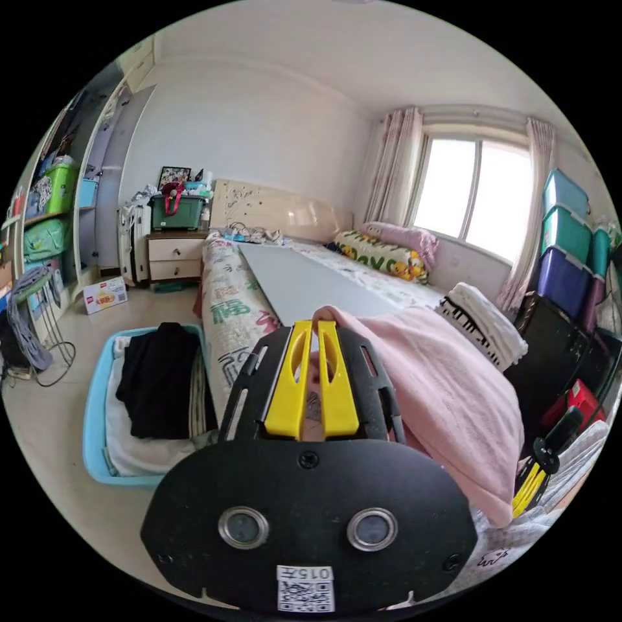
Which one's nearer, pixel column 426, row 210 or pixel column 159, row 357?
Pixel column 159, row 357

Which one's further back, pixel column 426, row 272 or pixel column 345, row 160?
Pixel column 345, row 160

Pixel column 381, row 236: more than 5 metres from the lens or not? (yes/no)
No

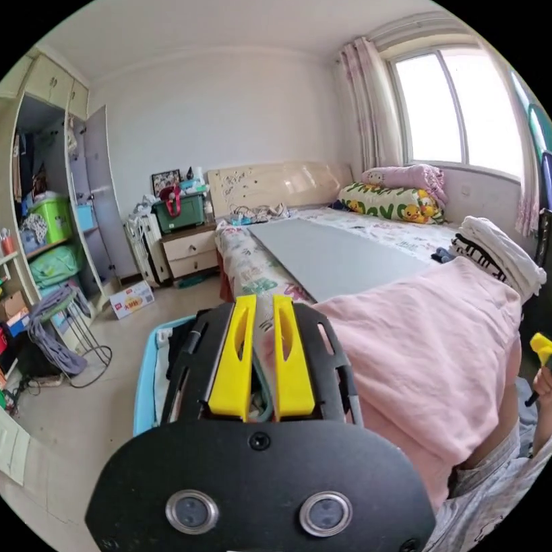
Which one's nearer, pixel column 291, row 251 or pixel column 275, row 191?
Pixel column 291, row 251

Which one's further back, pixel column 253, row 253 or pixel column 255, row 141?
Pixel column 255, row 141

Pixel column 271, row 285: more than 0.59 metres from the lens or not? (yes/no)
Yes

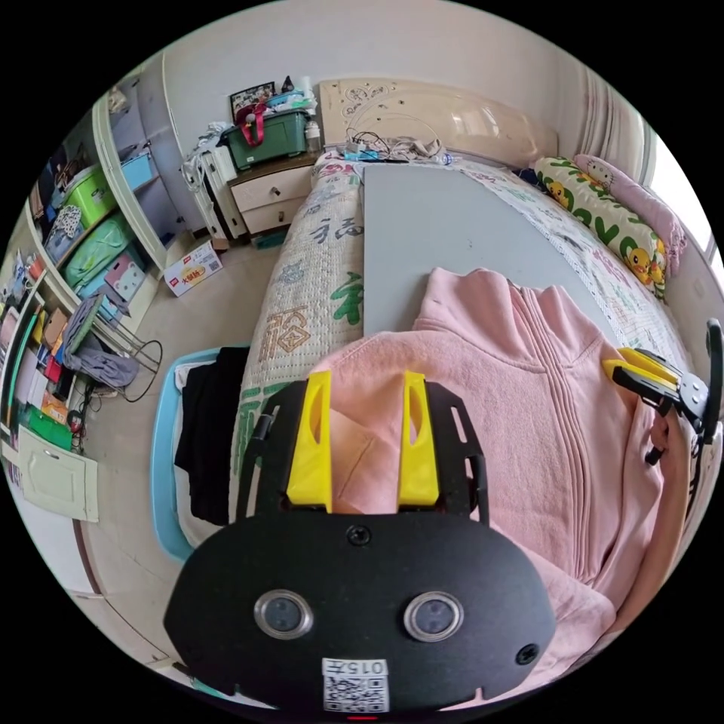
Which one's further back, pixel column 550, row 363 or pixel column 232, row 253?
Pixel column 232, row 253

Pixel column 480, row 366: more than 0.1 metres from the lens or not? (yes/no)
Yes

